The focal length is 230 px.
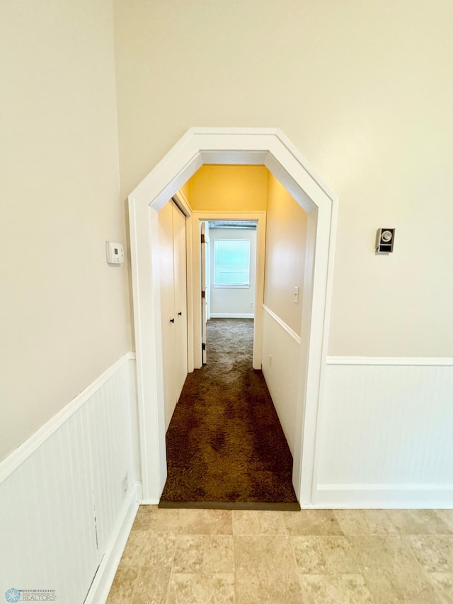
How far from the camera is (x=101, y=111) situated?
1.07 metres

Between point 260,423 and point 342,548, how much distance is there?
106cm

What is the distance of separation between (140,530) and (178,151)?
6.75 feet

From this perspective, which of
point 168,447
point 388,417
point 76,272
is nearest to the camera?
point 76,272

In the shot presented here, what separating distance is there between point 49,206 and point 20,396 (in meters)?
0.60

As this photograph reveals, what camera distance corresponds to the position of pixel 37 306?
28.5 inches

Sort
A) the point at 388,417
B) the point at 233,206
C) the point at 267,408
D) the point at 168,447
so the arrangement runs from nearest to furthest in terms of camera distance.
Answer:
the point at 388,417 → the point at 168,447 → the point at 267,408 → the point at 233,206

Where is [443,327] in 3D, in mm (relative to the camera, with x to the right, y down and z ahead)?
(1237, 145, 1336)

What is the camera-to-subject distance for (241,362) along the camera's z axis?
3.63 m

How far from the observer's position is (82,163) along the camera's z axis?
0.95 m

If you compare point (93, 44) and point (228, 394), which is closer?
point (93, 44)

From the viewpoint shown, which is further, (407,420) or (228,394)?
(228,394)

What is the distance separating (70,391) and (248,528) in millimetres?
1255

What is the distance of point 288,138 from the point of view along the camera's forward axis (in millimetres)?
1193

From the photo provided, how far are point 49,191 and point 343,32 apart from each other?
1541mm

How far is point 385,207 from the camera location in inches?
49.1

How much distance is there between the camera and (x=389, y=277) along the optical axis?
1.30 meters

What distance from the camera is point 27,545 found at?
678 millimetres

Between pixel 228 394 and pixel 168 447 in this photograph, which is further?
pixel 228 394

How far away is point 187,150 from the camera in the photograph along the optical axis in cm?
120

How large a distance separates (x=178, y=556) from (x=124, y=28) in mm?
2645

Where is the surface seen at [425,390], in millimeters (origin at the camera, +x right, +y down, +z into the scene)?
(1187, 527, 1396)

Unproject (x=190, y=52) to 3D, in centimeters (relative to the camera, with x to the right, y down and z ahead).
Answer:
(-18, -124, 117)
